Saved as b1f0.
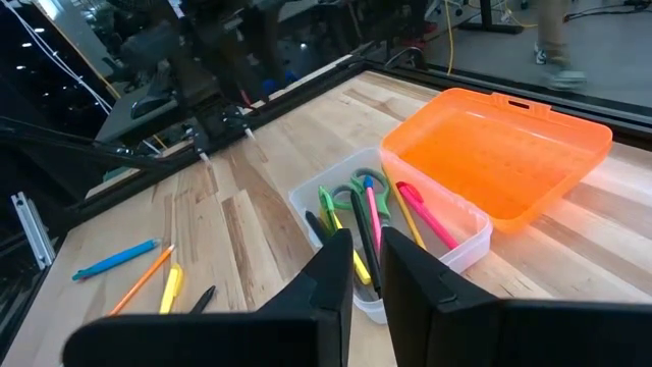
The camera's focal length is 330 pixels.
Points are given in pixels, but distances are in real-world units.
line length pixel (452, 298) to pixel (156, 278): 0.462 meters.
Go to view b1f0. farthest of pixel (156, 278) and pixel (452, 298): Pixel (156, 278).
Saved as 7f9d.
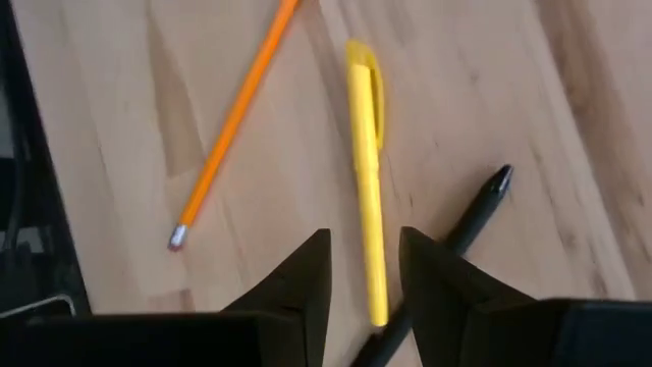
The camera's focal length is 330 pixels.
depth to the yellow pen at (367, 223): 0.158 meters.
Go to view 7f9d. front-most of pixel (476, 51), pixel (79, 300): Pixel (476, 51).
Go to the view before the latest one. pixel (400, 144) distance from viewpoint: 0.444 meters.
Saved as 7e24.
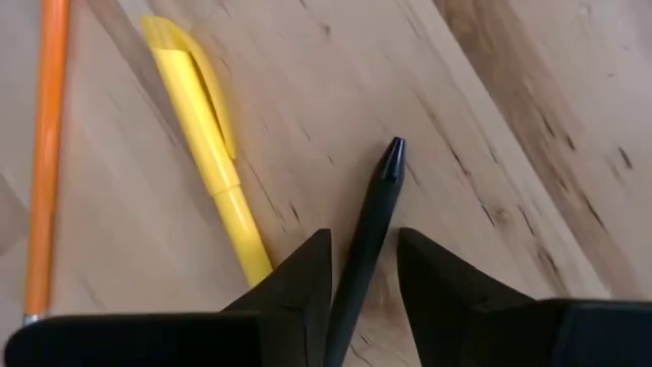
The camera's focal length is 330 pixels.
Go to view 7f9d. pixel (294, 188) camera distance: 0.179 meters.
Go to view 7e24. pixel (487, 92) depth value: 0.070 meters.
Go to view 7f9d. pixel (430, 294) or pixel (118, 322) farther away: Pixel (430, 294).
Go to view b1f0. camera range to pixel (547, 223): 0.290 meters.
